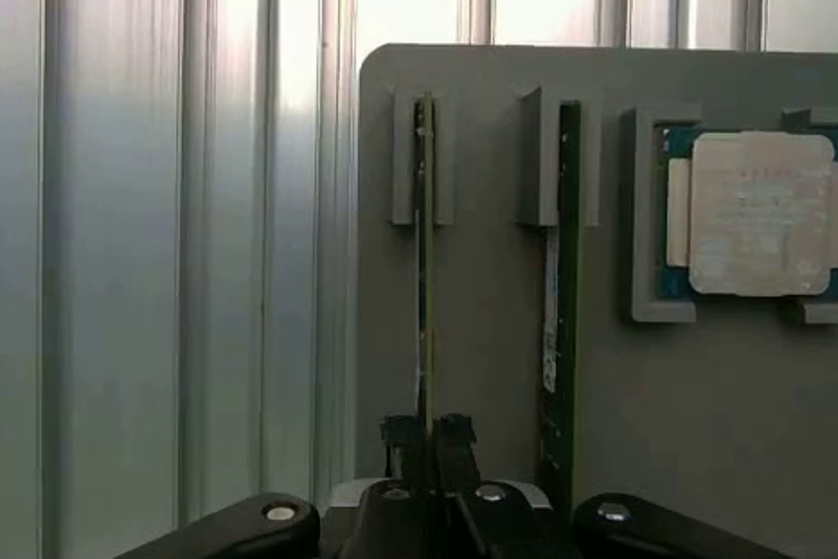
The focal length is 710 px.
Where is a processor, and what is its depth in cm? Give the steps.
Location: (761, 211)
Edge pixels: (754, 294), (756, 131)
Span in pixels = sqrt((756 - 754)**2 + (294 - 131)**2) = 163 px
True span ~ 4.3 cm
Distance from the camera = focal length * true span / span in pixels = 710 * 4.3 / 163 = 18.7 cm
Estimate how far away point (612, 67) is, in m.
0.196
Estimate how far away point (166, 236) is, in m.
0.205
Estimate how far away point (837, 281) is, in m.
0.188
